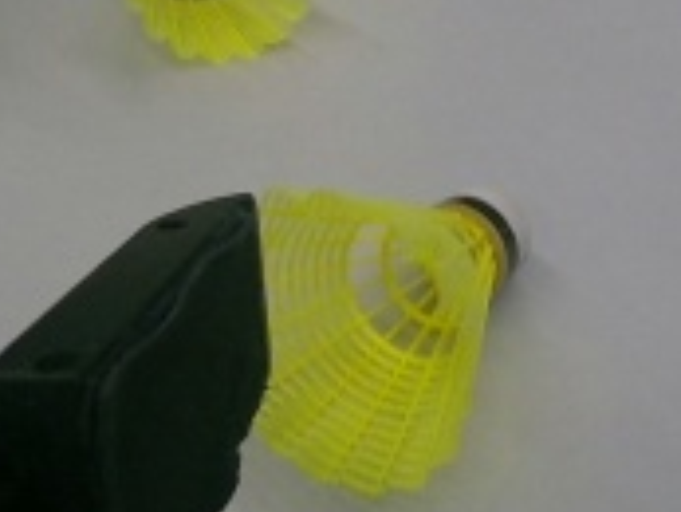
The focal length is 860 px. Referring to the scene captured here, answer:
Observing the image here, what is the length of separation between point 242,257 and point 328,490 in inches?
4.19

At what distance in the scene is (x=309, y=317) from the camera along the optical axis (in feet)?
0.672

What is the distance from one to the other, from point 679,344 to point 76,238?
158 millimetres

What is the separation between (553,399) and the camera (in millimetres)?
203

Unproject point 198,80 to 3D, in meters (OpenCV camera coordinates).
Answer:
(-0.045, -0.058, 0.290)

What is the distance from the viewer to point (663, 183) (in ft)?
0.850

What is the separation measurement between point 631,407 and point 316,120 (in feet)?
0.443

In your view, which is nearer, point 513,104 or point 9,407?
point 9,407

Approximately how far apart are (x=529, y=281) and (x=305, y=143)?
0.275 feet

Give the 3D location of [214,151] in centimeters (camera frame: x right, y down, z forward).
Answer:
(-3.6, -3.1, 26.4)

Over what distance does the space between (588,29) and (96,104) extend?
182 millimetres

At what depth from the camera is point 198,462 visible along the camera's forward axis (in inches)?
3.33

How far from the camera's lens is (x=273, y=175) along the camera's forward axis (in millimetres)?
258

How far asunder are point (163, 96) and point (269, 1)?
0.051m

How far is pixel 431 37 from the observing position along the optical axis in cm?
31.5

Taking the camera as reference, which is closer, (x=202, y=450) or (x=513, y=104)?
(x=202, y=450)

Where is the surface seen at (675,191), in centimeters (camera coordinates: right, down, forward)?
(10.5, -2.0, 25.6)

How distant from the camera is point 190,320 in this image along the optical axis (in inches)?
3.22

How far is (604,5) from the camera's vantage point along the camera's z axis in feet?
1.113

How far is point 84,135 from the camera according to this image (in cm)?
26.9
